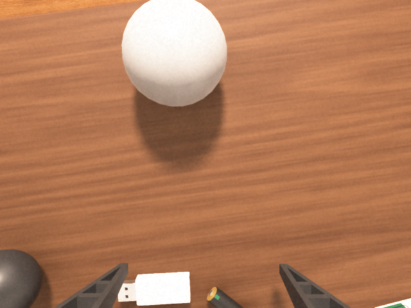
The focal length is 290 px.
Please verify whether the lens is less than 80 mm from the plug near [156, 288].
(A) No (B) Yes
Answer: (A)
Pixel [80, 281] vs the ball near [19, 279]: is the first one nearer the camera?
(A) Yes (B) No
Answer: (B)
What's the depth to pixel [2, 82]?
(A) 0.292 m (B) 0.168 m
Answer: (B)
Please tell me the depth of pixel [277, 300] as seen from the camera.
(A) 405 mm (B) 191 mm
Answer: (B)
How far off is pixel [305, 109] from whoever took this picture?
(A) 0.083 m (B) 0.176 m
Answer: (B)
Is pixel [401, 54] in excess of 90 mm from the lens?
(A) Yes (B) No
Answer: (A)
